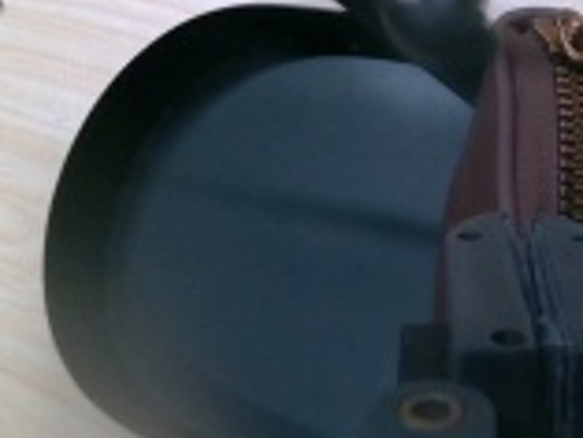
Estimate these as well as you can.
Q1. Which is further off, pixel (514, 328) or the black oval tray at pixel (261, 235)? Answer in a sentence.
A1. The black oval tray at pixel (261, 235) is further away.

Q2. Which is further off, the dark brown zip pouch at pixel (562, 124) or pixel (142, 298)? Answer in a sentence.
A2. Pixel (142, 298) is further away.

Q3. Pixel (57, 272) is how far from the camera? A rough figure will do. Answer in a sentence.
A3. That's 326 mm.

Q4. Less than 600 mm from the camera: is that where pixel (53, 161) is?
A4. yes

